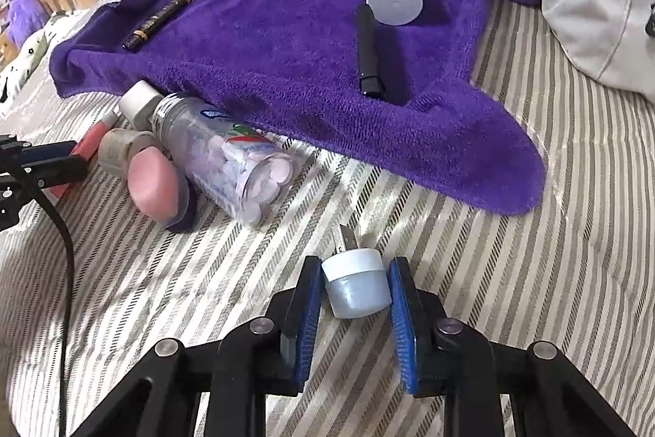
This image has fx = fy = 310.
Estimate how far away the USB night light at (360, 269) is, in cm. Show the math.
True size ~ 2.1 cm
Edge pixels: (325, 277), (383, 265)
Size in the image = sqrt((383 - 325)**2 + (277 - 265)**2) = 59 px
Distance from the camera = focal length * true size / size in the image = 310 * 2.1 / 59 = 11.0 cm
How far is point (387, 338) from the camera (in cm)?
11.4
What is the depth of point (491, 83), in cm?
17.2
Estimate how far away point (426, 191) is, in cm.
14.1
